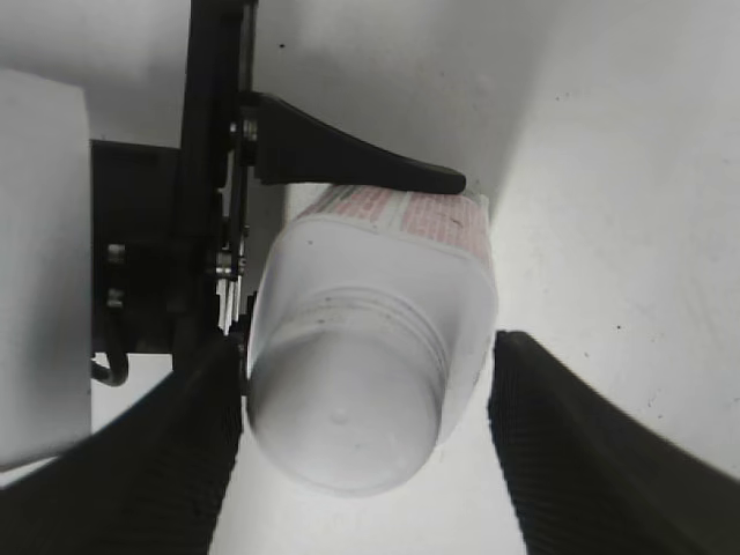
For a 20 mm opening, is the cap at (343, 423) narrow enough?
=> No.
